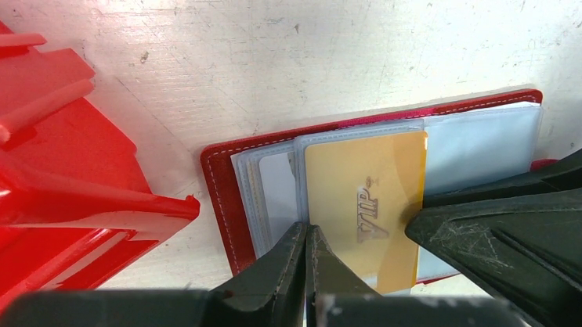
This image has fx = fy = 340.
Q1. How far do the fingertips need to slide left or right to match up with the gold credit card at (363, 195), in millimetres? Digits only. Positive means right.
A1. 26

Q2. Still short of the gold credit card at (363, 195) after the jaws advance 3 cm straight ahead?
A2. No

